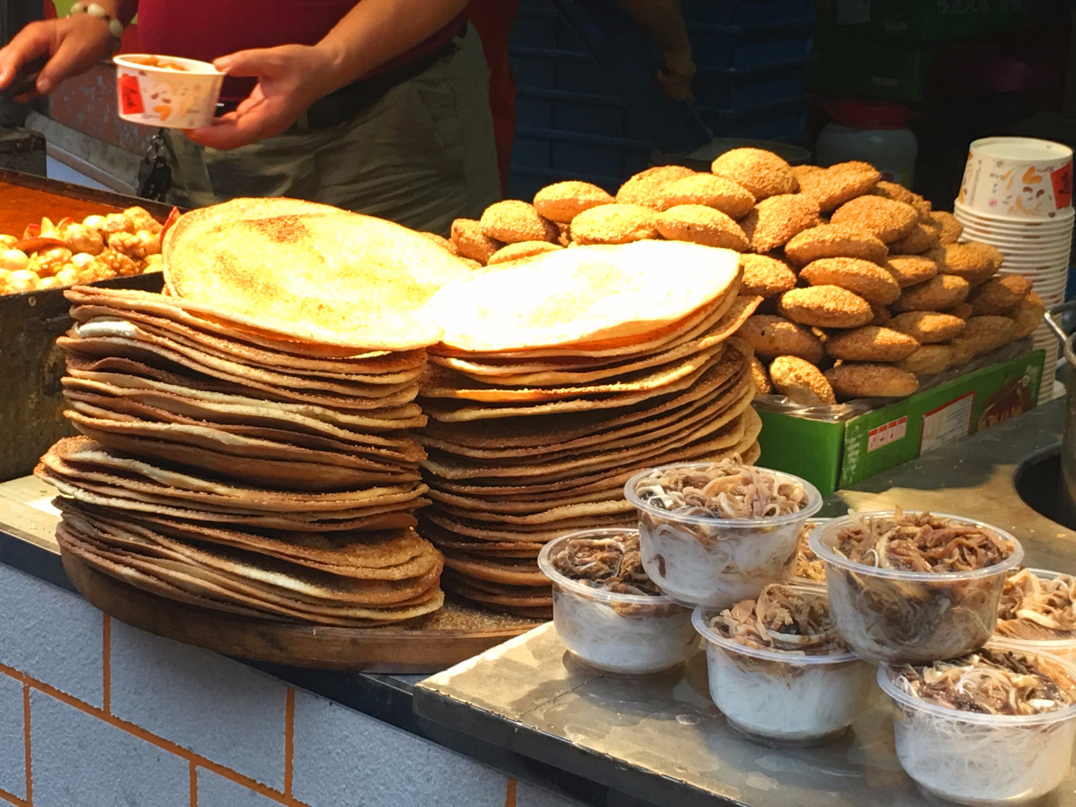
Could you check which is nearer to the camera, the plastic cup of noodle @ (910, 600) or the paper cup with orange design @ (167, 91)? Answer: the plastic cup of noodle
Need depth of pixel (625, 384) from the camera. Use m. Answer: 1.48 m
Could you estimate how far the wooden serving tray is from the camera? Use m. Answer: 1.44 m
distance from camera to the green cardboard box? Use m. Answer: 1.79 m
